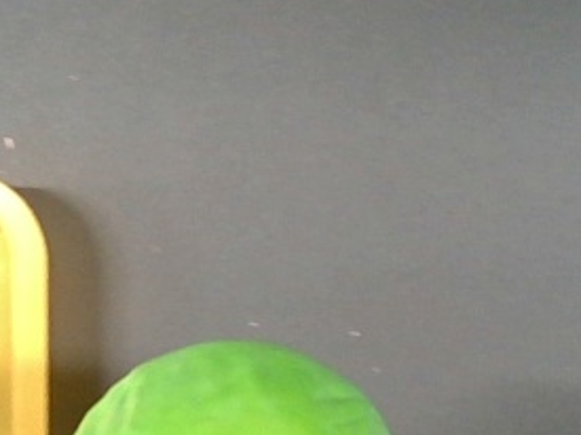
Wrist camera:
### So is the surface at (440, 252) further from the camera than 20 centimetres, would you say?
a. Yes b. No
a

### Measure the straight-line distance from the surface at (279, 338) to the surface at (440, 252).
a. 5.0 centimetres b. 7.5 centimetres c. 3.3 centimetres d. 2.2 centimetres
b

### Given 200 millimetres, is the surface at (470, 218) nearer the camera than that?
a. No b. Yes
a

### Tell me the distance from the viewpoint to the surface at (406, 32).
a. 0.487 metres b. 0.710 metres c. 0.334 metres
c

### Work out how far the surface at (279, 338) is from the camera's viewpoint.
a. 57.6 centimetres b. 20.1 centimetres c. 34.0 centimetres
c

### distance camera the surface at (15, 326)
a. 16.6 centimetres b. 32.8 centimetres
b

